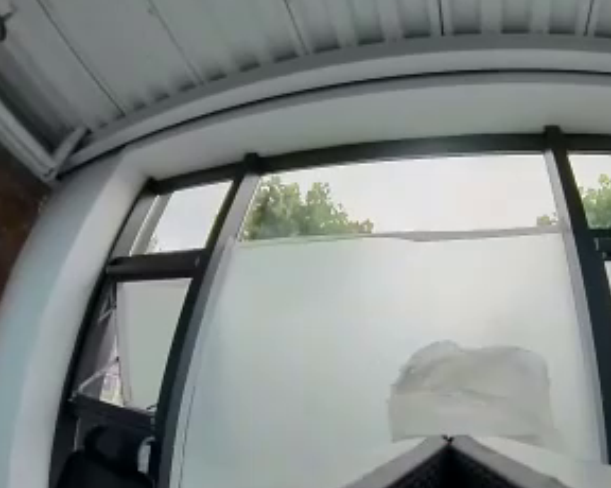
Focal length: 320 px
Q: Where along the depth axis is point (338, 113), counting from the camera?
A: Maybe 1613 mm.
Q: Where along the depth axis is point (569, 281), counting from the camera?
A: Maybe 903 mm.
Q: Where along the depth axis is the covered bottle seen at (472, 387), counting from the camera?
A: Maybe 372 mm.
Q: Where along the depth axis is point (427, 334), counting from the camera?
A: Maybe 1070 mm.
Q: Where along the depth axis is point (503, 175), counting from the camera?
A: Maybe 1307 mm.
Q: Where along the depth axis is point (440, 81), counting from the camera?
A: Maybe 1327 mm.
